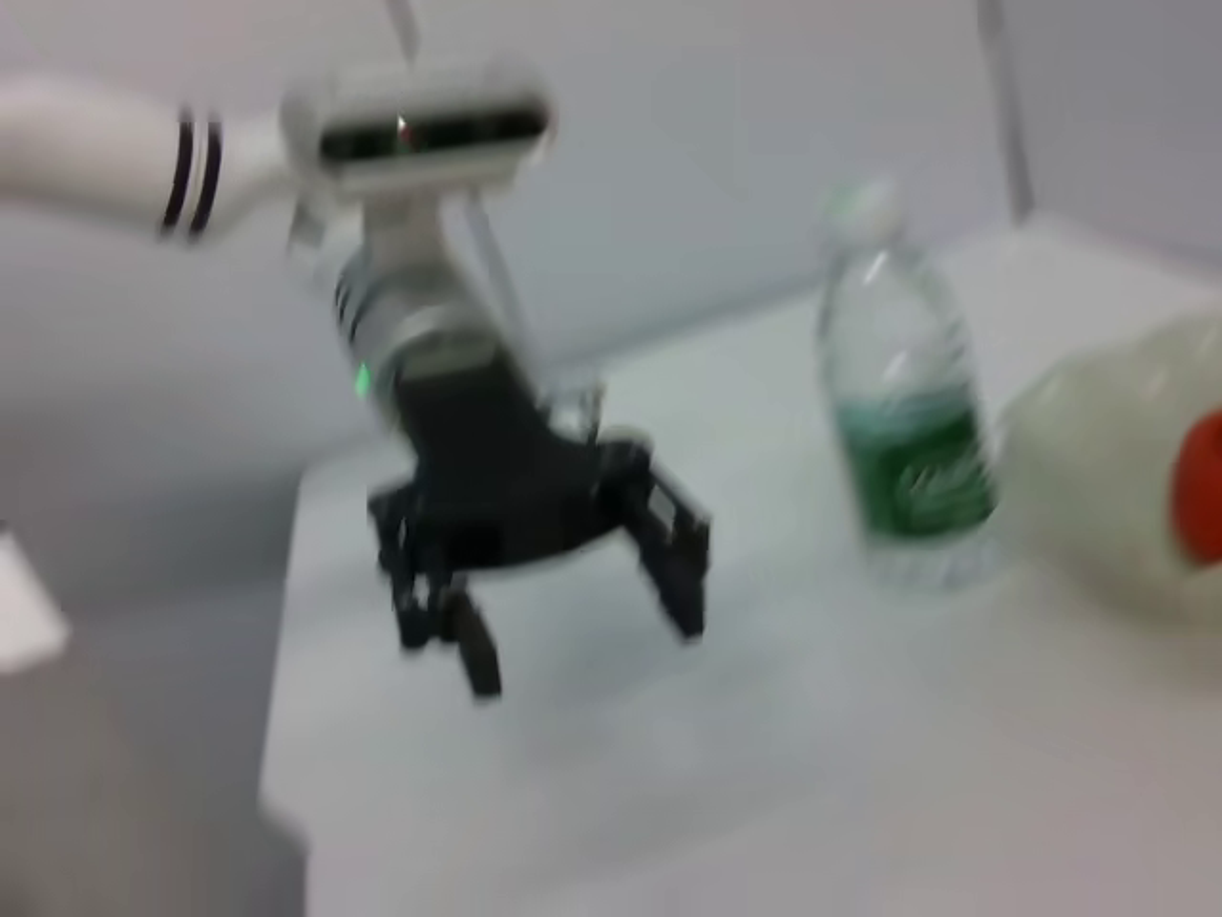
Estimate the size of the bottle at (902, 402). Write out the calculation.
Physical size ≈ 17.5 cm
Edge pixels: (862, 187), (938, 587)
Size in the image = √((938 − 862)² + (587 − 187)²) = 407 px
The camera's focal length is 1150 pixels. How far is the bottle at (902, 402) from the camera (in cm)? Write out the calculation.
Depth = focal length × physical size / size in the image = 1150 × 17.5 / 407 = 49.4 cm
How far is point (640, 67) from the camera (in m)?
0.853
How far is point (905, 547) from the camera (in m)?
0.497
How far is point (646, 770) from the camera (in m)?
0.455
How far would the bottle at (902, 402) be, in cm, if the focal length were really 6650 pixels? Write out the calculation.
Depth = focal length × physical size / size in the image = 6650 × 17.5 / 407 = 285.9 cm
